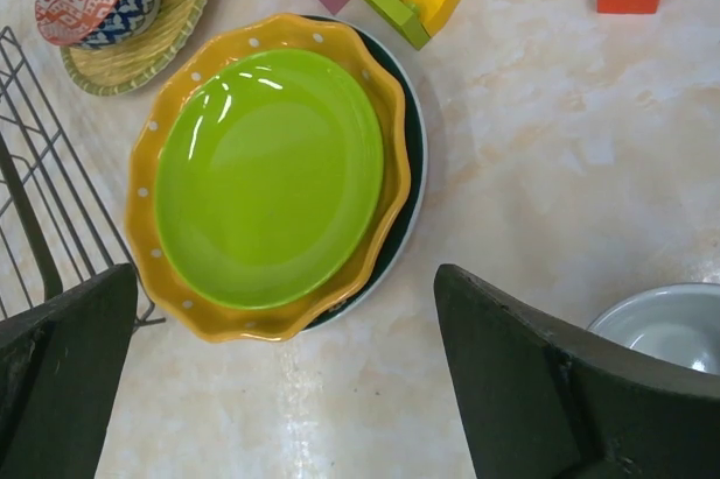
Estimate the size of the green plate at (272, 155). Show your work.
Real size ~ 14.8 cm
Edges: (208, 299), (329, 59)
Size in pixels = sqrt((329 - 208)**2 + (299 - 59)**2) = 269 px
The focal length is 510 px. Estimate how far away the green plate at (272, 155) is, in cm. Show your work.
Depth = focal length * real size / size in pixels = 510 * 14.8 / 269 = 28.1 cm
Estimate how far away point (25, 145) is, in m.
0.49
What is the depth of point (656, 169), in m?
0.23
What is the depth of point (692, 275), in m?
0.21
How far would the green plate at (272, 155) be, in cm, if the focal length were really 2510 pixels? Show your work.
Depth = focal length * real size / size in pixels = 2510 * 14.8 / 269 = 138.1 cm
